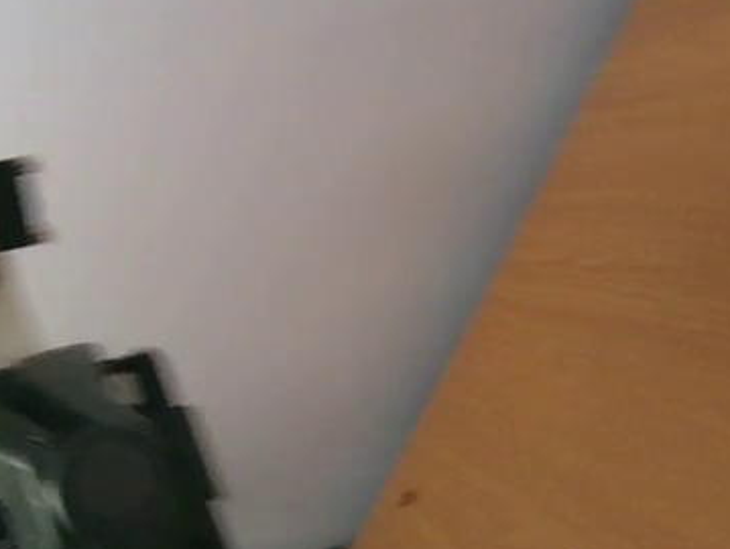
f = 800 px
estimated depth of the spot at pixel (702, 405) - 434 millimeters
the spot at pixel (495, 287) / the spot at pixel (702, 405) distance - 272 millimeters
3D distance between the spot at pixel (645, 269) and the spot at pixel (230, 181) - 340 millimeters
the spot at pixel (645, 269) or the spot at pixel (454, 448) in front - The spot at pixel (645, 269)
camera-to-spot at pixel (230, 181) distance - 681 millimeters
